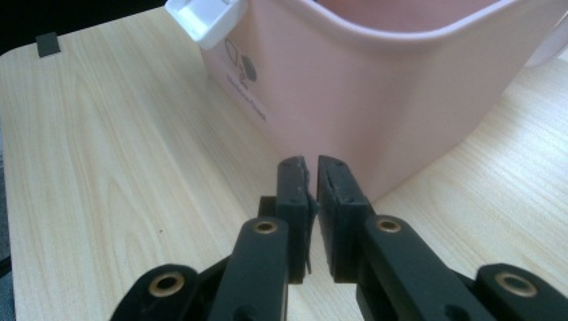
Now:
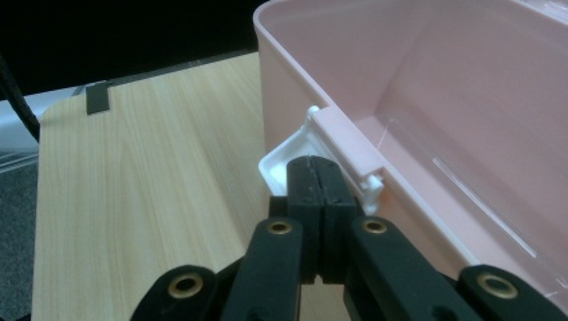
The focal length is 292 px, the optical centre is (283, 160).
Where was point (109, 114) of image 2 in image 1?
[60, 56]
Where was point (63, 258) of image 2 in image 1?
[29, 159]
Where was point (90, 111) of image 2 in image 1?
[42, 54]
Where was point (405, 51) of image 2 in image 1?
out of view
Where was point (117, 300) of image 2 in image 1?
[80, 180]
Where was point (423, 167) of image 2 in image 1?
hidden
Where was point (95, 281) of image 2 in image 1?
[60, 170]
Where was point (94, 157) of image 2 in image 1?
[50, 88]
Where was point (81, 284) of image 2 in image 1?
[47, 174]
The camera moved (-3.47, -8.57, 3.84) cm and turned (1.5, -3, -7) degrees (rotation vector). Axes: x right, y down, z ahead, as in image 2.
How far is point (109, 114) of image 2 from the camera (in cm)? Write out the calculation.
Match in image 1: (60, 56)
Lens distortion: small
With the camera's turn undone = (60, 56) rotated by (-1.5, 3, 7) degrees = (98, 44)
Parallax in y = 44 - 114 = -70 px
Pixels from centre = 44 - 160 = -116 px
Depth = (focal length × move down - pixels from centre × move ahead) / parallax = (292 × (-8.57) - (-116) × 3.84) / (-70) = (-2502.44 - (-445.44)) / (-70) = -2057 / (-70) = 29.4 cm
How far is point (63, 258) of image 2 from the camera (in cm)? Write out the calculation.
Match in image 1: (29, 159)
Lens distortion: small
With the camera's turn undone = (29, 159) rotated by (-1.5, 3, 7) degrees = (56, 138)
Parallax in y = 138 - 258 = -120 px
Pixels from centre = 138 - 160 = -22 px
Depth = (focal length × move down - pixels from centre × move ahead) / parallax = (292 × (-8.57) - (-22) × 3.84) / (-120) = (-2502.44 - (-84.48)) / (-120) = -2417.96 / (-120) = 20.1 cm
